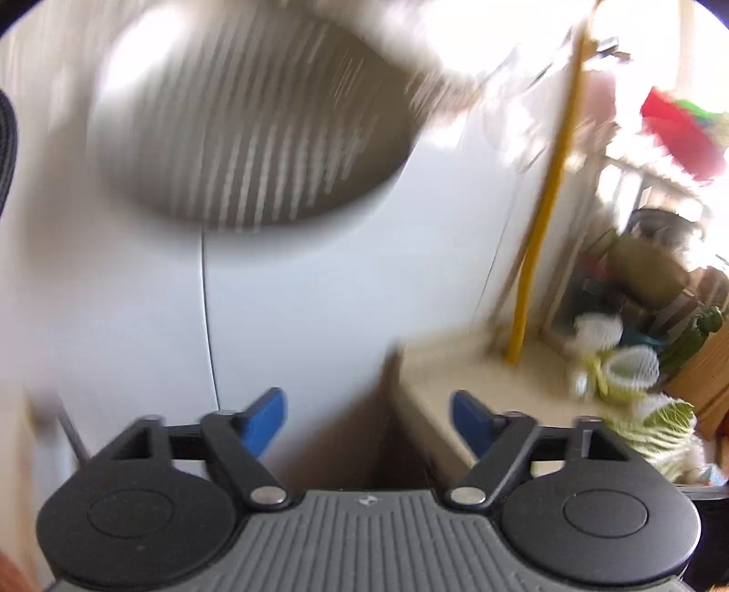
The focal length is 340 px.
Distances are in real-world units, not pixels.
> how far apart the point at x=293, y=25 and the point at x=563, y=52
approximately 30.0 centimeters
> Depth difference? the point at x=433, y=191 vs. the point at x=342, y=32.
approximately 12.6 centimeters
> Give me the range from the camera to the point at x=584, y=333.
approximately 42.3 centimeters
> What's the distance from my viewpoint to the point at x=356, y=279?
approximately 28.9 centimeters
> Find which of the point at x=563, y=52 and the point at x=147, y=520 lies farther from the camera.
the point at x=563, y=52
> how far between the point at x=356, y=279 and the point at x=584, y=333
approximately 35.4 centimeters
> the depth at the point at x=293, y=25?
approximately 13.7 centimeters
